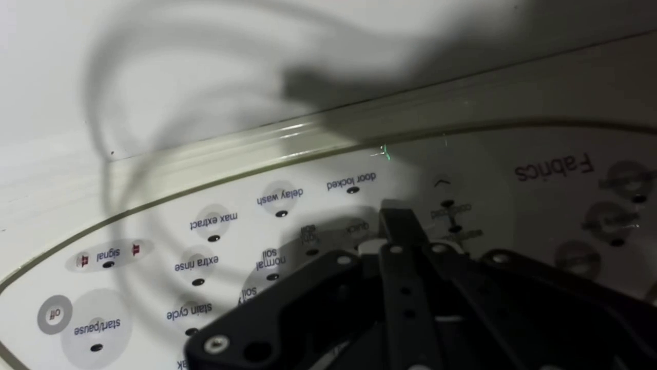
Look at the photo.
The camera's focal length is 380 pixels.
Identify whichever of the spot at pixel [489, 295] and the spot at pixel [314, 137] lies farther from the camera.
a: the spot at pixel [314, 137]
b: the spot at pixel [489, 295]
a
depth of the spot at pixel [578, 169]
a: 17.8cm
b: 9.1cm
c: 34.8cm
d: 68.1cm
a
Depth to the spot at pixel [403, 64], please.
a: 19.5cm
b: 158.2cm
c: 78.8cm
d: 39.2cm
a
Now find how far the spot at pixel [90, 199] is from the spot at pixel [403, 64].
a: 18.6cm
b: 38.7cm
a
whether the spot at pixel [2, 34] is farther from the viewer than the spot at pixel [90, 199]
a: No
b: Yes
a
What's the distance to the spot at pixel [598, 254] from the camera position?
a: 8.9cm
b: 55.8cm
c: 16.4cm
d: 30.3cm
c
